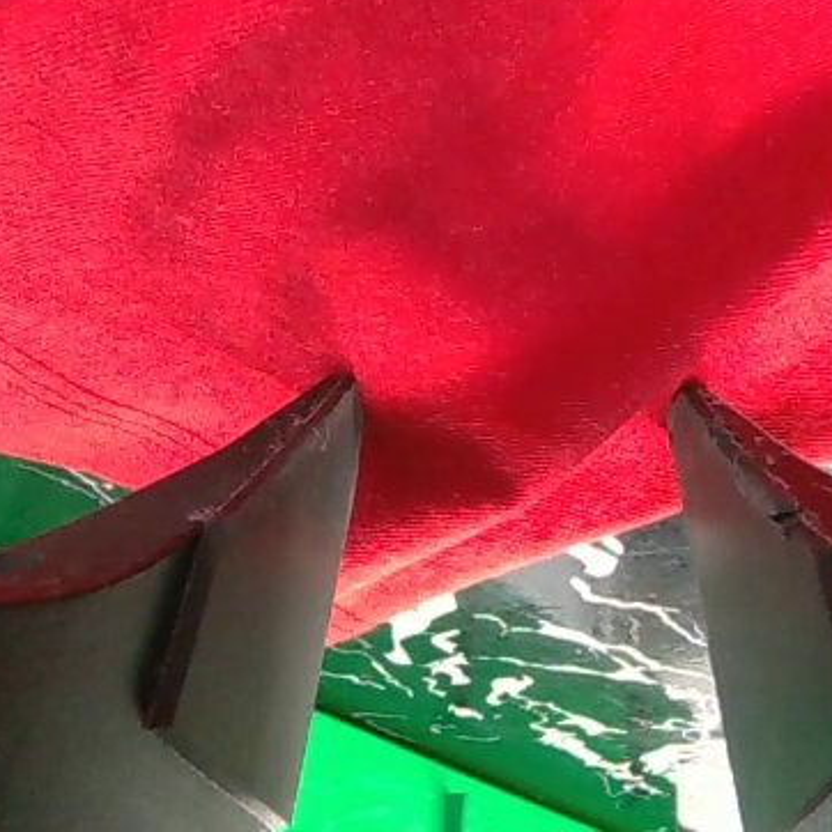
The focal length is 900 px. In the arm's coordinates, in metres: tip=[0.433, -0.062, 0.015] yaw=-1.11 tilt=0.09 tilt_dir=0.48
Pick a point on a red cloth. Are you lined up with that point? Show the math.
Red cloth: pixel (536, 74)
Where the gripper would land: (515, 405)
Error right in the image ≈ 0.003 m
Error up in the image ≈ 0.064 m
Image right, in the arm's axes = (cos(yaw), sin(yaw)) = (cos(-1.11), sin(-1.11)) = (0.445, -0.896)
Image up, in the arm's axes = (-sin(yaw), cos(yaw)) = (0.896, 0.445)
Move = error right × image right + error up × image up = 0.003 × (0.445, -0.896) + 0.064 × (0.896, 0.445) = (0.059, 0.026) m
Goal = tip + move = (0.433, -0.062) + (0.059, 0.026) = (0.492, -0.036) m
Distance to move = √(0.059² + 0.026²) = 0.064 m
Lined up (within 0.02 m)? 0.064 ≥ 0.02, so no
